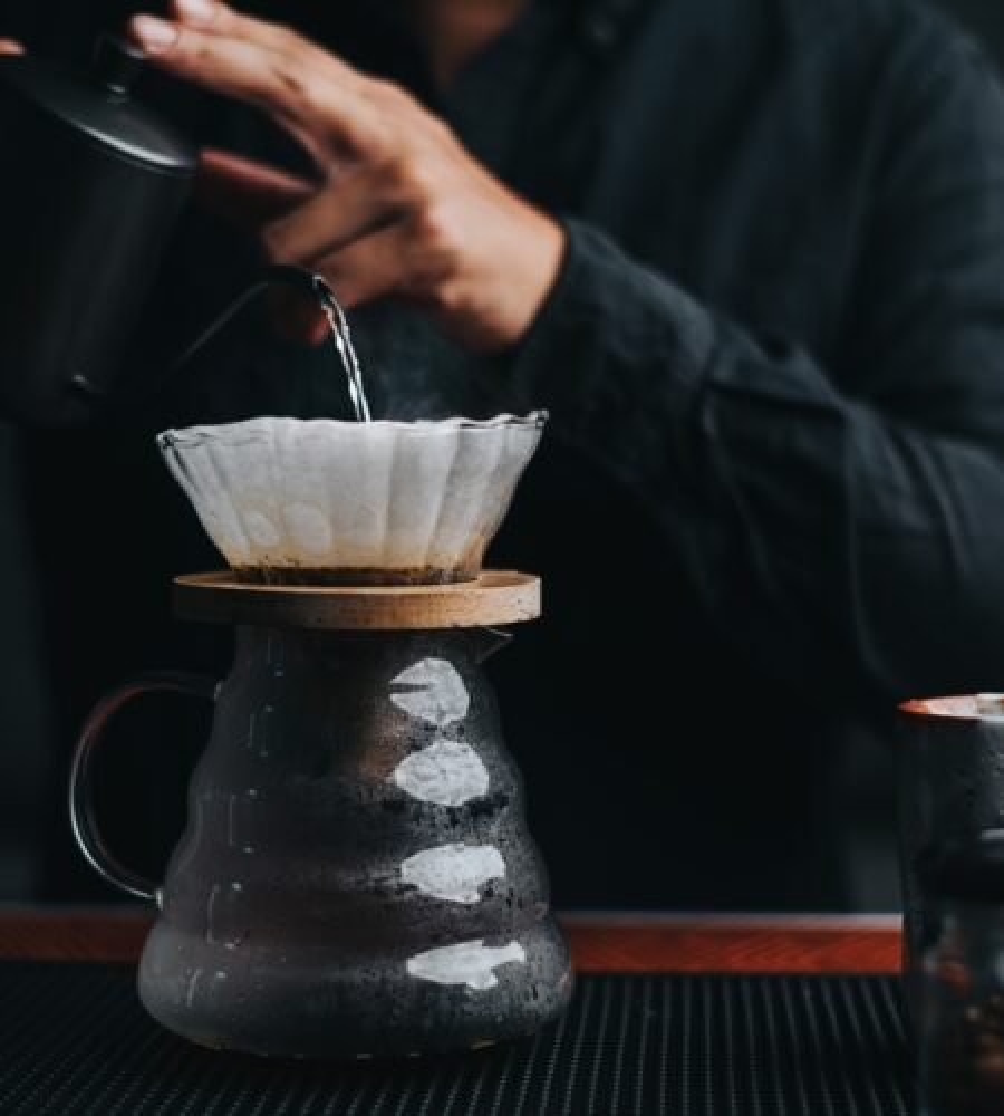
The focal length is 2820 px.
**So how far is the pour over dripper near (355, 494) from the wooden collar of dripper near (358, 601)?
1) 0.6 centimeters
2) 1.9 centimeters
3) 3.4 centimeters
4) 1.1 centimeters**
3

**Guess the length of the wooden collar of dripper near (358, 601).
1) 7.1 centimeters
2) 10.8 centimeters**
2

